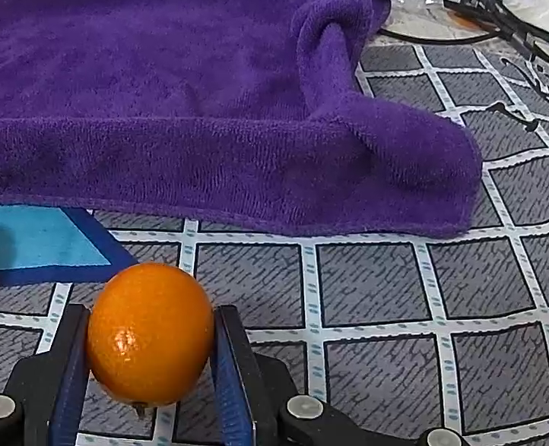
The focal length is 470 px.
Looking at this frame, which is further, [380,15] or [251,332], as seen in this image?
[380,15]

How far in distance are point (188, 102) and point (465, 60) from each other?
0.566ft

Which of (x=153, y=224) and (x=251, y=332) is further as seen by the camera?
(x=153, y=224)

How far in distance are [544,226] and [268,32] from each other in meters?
0.192

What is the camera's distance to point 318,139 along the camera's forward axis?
15.5cm

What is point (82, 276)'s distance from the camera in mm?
155

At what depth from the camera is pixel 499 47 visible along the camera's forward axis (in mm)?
289

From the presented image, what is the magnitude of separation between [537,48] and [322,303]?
0.883 feet

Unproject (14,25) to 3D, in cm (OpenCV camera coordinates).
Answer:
(-19.0, -15.2, 29.0)

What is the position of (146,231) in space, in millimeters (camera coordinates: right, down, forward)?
(-47, 3, 169)

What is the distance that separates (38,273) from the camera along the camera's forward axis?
0.154 meters

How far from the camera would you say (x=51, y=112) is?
0.699 ft

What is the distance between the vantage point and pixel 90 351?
9.8cm

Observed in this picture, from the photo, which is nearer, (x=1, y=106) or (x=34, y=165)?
(x=34, y=165)

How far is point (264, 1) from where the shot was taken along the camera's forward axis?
29.2 cm

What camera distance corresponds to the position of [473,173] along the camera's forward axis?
167 mm
